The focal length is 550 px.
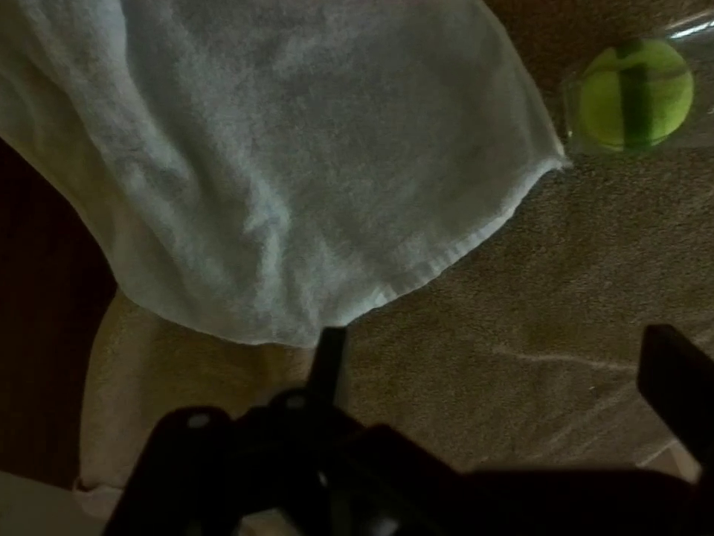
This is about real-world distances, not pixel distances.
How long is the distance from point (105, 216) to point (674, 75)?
1.277 feet

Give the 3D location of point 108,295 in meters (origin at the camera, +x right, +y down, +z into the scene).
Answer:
(-0.212, 0.023, 0.485)

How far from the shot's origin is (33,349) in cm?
53.4

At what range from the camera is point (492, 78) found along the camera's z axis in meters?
0.336

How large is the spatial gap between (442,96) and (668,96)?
0.133 metres

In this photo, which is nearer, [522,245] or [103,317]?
[522,245]

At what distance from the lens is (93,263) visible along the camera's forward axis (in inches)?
18.39

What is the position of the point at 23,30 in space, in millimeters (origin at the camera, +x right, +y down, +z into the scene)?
(-190, -136, 328)

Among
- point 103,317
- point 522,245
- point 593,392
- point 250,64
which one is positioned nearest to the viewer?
point 250,64

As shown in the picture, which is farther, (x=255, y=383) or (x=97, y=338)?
(x=255, y=383)

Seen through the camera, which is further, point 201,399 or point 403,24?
point 201,399

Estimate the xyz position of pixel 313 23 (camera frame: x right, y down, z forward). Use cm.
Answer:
(-2.5, -14.4, 32.6)

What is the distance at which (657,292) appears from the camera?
44.6cm

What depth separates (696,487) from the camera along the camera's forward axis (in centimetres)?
7.5

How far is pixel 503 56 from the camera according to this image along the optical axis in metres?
0.325

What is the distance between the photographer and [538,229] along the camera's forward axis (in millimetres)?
414

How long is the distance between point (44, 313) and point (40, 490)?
179.1 centimetres

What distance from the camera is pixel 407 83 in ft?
1.147

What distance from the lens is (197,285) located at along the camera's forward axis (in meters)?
0.395

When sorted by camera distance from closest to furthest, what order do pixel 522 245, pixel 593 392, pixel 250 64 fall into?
pixel 250 64
pixel 522 245
pixel 593 392

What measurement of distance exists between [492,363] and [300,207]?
236 mm

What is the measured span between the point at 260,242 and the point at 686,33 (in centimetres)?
30.8

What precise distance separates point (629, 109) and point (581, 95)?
0.030 meters
